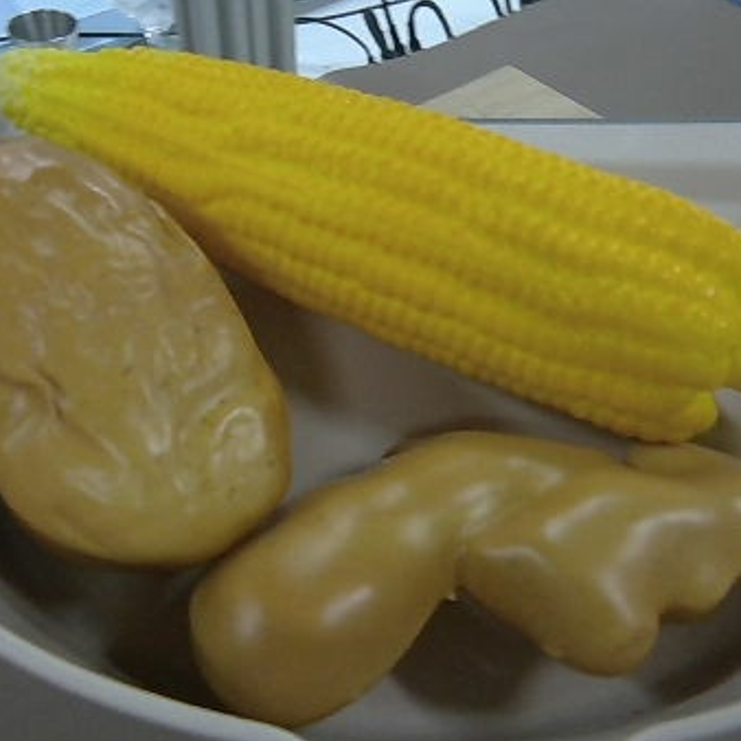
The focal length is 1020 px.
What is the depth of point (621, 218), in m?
0.183
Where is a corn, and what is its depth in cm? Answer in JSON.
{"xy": [573, 286], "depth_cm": 18.3}
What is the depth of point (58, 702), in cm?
34.7
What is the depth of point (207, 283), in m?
0.179
